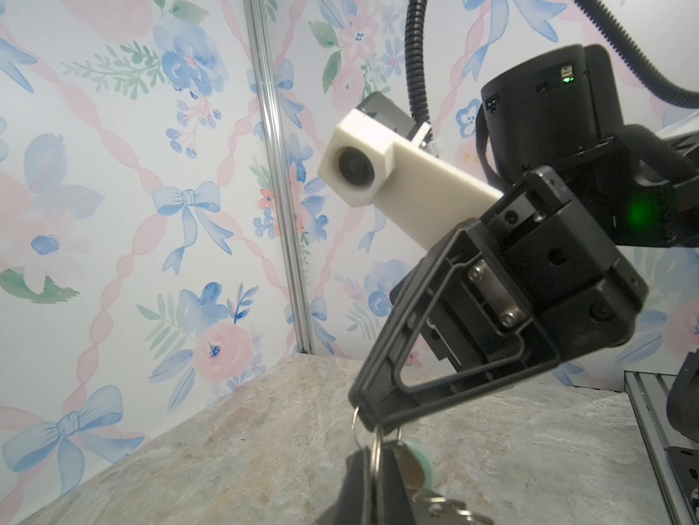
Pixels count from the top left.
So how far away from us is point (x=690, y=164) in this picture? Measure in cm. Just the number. 18.1
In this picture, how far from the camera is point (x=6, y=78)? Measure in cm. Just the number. 50.3
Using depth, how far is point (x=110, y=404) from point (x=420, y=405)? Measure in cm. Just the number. 64.8
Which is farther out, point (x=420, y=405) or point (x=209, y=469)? point (x=209, y=469)
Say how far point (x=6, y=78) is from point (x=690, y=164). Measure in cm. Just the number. 76.1
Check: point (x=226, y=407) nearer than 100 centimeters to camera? yes
